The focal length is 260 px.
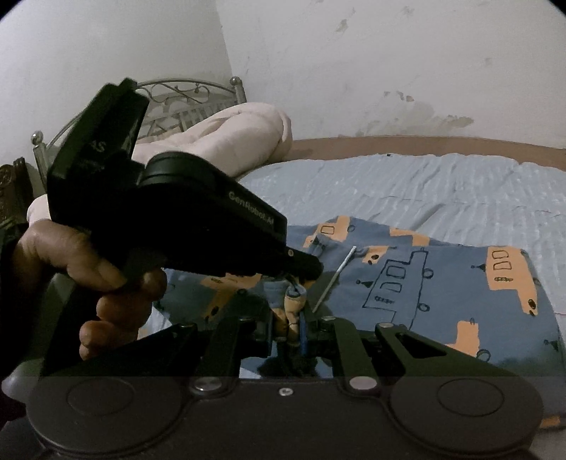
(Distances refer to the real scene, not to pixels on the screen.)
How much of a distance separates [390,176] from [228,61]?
185.3cm

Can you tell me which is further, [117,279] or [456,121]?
[456,121]

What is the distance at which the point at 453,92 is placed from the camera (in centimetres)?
95.9

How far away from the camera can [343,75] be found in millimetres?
1276

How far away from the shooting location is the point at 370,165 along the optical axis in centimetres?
56.5

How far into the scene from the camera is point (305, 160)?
741 mm

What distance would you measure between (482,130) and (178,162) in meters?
1.425

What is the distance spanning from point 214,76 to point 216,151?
54.09 inches

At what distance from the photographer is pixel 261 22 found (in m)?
1.339

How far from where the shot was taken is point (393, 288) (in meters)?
0.189

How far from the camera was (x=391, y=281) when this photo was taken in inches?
7.81

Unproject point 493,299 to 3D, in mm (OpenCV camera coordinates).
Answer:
(148, 39, 145)

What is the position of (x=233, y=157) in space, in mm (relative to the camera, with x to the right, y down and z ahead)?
(-155, -250, 726)

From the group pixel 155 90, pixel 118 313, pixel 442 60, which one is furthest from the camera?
pixel 155 90

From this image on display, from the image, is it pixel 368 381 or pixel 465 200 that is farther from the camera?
pixel 465 200

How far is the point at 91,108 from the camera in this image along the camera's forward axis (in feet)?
0.379

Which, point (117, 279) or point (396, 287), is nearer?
point (117, 279)

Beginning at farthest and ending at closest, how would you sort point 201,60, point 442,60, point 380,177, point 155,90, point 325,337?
point 201,60, point 155,90, point 442,60, point 380,177, point 325,337

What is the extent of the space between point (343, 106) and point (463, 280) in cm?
149.1

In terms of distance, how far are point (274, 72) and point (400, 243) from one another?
1750 millimetres

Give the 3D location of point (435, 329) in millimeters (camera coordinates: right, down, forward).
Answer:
(93, 54, 142)

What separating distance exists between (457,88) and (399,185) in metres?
1.062

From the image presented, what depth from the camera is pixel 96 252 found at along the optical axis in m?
0.111
